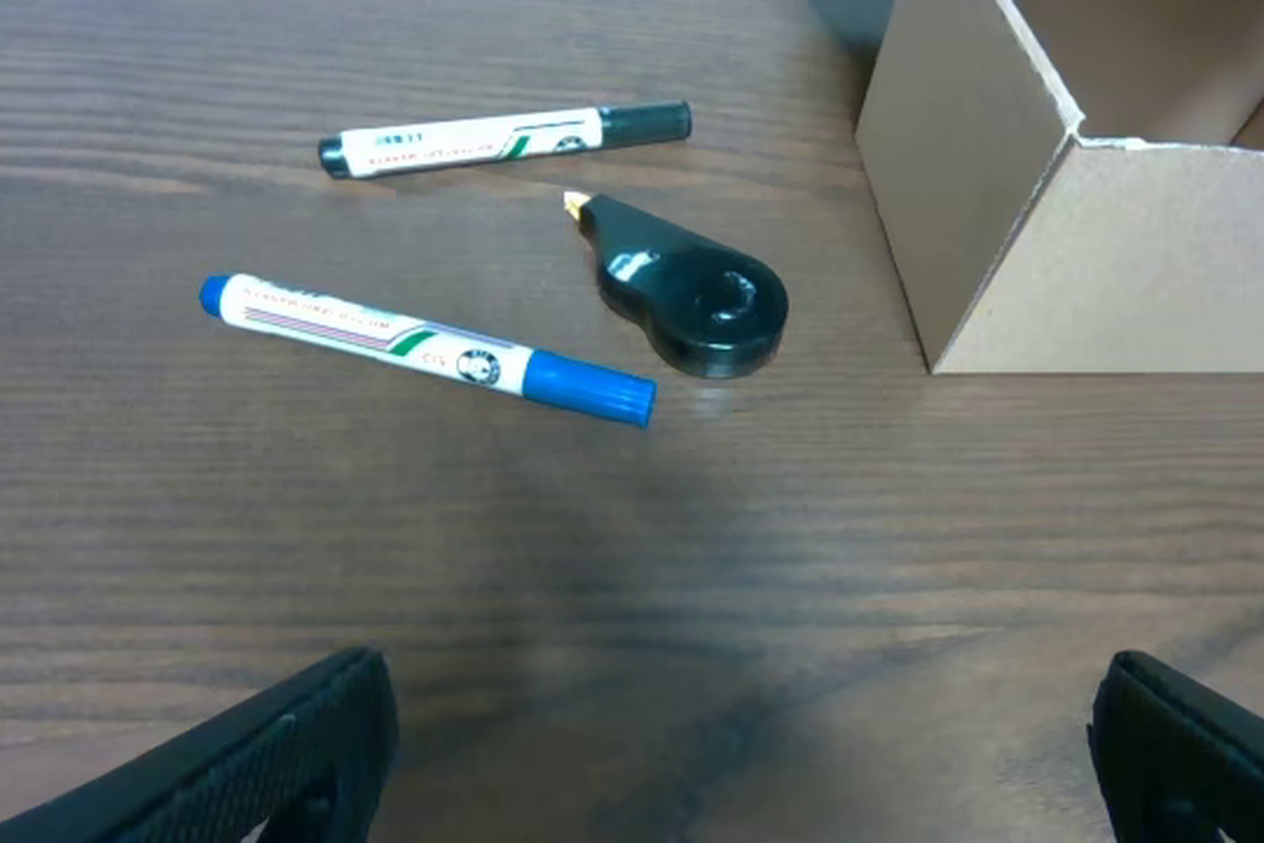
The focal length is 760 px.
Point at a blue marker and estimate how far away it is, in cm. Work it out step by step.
Location: (401, 340)
Opposite edges: (201, 290), (652, 405)
Size in the image = sqrt((652 - 201)^2 + (405 - 290)^2) = 465 px
Physical size ≈ 14.0 cm
Distance from the camera = focal length * physical size / size in the image = 760 * 14.0 / 465 = 22.9 cm
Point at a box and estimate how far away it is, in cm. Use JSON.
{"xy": [1178, 174], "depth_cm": 19.5}
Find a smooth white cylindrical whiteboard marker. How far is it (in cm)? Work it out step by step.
Location: (366, 153)
Opposite edges: (319, 157), (692, 123)
Size in the image = sqrt((692 - 319)^2 + (157 - 123)^2) = 375 px
Physical size ≈ 14.0 cm
Distance from the camera = focal length * physical size / size in the image = 760 * 14.0 / 375 = 28.4 cm
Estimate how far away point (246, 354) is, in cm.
23.2
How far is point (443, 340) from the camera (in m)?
0.227
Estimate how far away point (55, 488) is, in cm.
20.1
